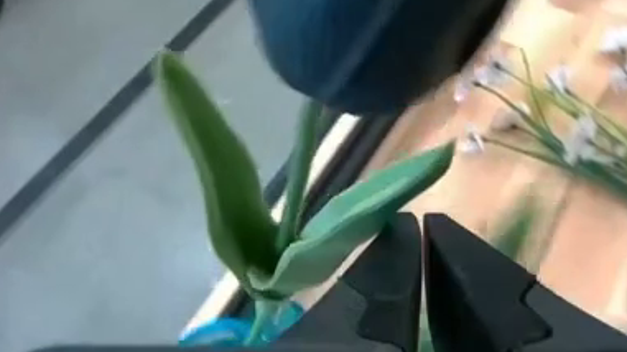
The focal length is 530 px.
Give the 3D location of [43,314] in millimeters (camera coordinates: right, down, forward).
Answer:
(-630, 325, 1353)

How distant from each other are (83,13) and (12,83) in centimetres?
31.7

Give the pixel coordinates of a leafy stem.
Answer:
(237,206)

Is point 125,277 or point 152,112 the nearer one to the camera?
point 125,277

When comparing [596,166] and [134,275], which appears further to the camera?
[134,275]

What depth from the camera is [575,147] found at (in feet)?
1.12

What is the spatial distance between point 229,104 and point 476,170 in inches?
48.48

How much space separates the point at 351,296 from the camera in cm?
7.0

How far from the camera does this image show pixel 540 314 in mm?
63

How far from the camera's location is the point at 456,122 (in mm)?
391

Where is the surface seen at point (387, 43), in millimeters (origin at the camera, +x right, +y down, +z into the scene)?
(12, -21, 83)

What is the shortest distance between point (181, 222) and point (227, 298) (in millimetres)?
1064

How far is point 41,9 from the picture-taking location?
6.237ft

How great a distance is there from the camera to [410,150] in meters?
0.39

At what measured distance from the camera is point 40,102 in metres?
1.69

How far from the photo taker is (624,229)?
328 millimetres

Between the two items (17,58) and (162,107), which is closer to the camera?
(162,107)

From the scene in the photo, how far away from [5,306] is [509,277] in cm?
154.5
